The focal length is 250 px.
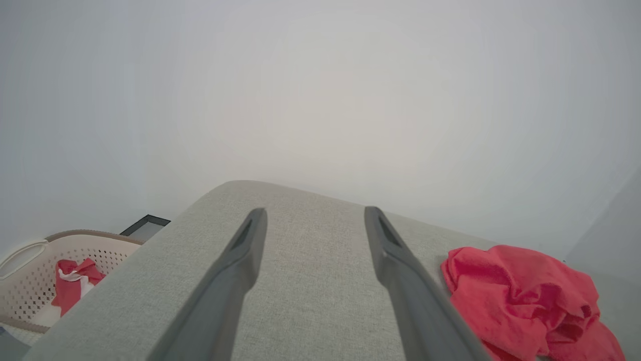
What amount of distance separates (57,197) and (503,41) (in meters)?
1.054

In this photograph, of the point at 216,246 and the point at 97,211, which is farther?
the point at 97,211

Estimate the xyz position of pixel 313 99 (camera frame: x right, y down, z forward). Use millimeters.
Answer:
(-13, -184, 607)

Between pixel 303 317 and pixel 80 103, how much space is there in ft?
2.132

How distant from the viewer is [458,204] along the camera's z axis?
27.24 inches

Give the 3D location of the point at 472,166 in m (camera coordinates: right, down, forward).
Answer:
(0.409, -0.019, 0.644)

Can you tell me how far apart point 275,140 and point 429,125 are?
0.397 metres

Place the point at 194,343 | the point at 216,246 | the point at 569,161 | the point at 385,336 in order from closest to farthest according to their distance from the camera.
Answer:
the point at 194,343, the point at 385,336, the point at 216,246, the point at 569,161

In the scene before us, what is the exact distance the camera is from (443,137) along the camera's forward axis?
24.40 inches

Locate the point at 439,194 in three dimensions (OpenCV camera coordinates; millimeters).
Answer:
(340, 59, 684)

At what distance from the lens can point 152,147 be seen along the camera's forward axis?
70.2 centimetres

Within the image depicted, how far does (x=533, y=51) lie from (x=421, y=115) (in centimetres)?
27.7

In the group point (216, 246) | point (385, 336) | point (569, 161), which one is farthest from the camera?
point (569, 161)

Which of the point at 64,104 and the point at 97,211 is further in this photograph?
the point at 97,211

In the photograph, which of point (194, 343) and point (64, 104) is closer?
point (194, 343)

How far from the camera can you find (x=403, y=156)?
2.127 feet

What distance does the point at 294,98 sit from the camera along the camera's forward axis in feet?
2.000

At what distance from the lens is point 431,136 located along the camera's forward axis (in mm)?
621

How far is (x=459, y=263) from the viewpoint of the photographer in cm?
33.2

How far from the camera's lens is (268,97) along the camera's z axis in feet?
2.016

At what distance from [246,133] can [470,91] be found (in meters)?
0.566

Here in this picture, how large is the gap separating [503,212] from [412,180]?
0.950 feet

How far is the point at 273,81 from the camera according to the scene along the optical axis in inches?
23.52
